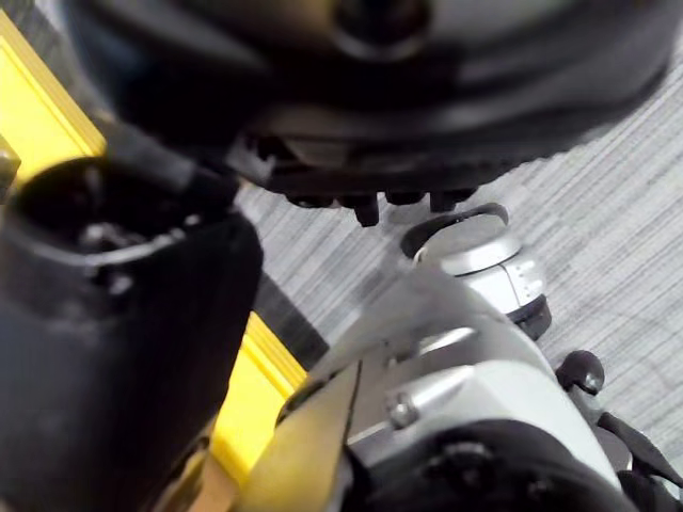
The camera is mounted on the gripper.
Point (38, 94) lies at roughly 52.4 cm from the camera.
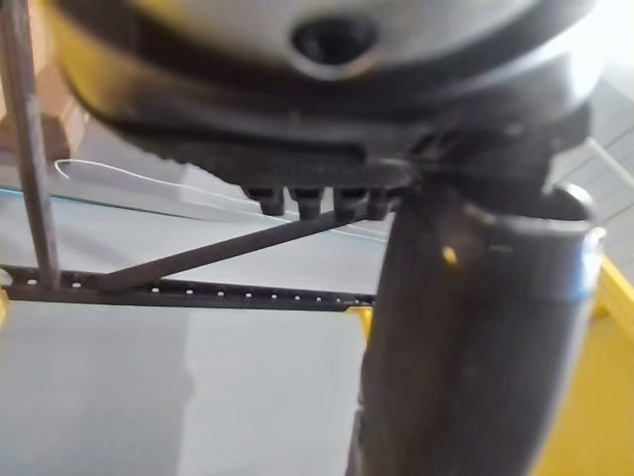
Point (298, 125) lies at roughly 4.9 cm from the camera.
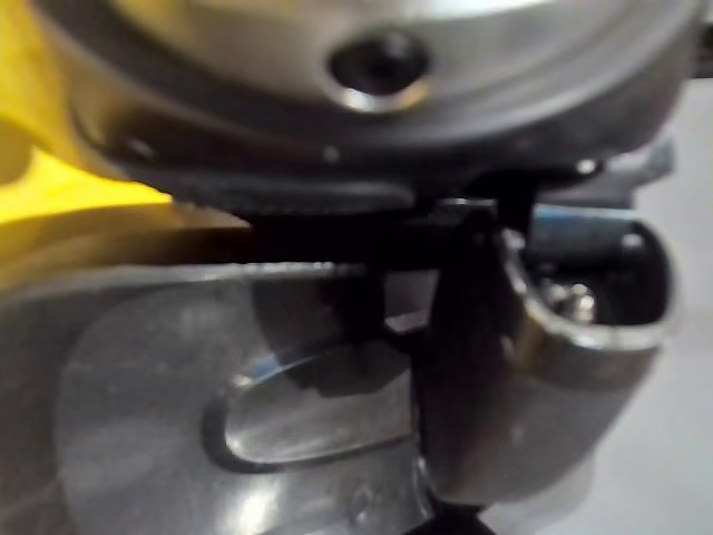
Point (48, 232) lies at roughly 7.8 cm from the camera.
